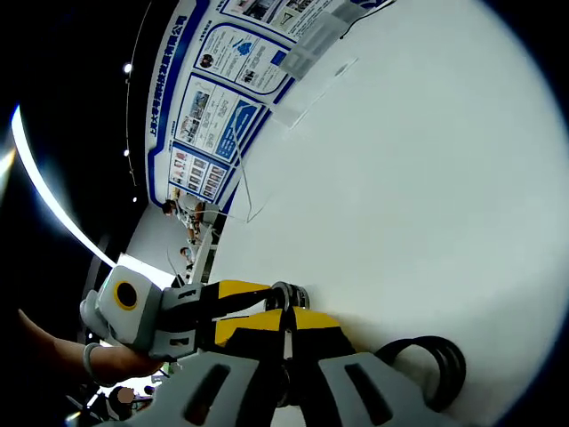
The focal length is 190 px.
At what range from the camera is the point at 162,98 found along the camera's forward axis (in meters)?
1.73

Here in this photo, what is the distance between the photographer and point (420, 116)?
0.319 ft

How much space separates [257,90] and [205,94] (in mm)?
655

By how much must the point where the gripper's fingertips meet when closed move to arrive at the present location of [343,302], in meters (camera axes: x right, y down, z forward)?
(0.031, -0.010, -0.018)

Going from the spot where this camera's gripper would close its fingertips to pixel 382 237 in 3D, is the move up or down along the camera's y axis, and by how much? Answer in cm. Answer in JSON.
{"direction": "up", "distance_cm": 5.2}

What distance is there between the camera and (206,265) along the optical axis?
2.04 meters

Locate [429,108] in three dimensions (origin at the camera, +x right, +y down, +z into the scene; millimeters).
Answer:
(104, -82, 90)

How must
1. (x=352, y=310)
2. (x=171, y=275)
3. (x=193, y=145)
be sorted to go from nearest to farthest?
(x=352, y=310)
(x=193, y=145)
(x=171, y=275)

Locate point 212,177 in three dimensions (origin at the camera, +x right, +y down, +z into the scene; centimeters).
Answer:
(-129.3, -73.4, 298.0)

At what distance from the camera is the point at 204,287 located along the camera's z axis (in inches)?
6.25

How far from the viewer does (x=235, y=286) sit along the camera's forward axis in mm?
150

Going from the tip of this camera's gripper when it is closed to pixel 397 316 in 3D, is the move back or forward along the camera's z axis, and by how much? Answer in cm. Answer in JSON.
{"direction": "back", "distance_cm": 5.3}

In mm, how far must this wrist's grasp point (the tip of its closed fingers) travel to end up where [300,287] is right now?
19

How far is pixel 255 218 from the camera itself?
1.215 ft

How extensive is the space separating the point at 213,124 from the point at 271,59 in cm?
115.9

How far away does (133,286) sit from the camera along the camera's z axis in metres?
0.13

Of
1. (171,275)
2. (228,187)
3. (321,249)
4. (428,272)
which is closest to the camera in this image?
(428,272)

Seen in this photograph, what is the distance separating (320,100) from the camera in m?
0.33

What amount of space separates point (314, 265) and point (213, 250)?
2.13 m

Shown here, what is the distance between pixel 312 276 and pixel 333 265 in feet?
0.08

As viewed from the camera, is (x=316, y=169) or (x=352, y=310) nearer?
(x=352, y=310)

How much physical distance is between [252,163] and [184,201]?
1895mm

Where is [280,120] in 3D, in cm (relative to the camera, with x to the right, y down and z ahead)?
(-1.7, -23.4, 39.8)

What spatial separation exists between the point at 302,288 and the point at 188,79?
8.380ft

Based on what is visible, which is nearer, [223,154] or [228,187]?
[223,154]

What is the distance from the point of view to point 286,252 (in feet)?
0.66

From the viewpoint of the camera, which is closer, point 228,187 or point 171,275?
point 228,187
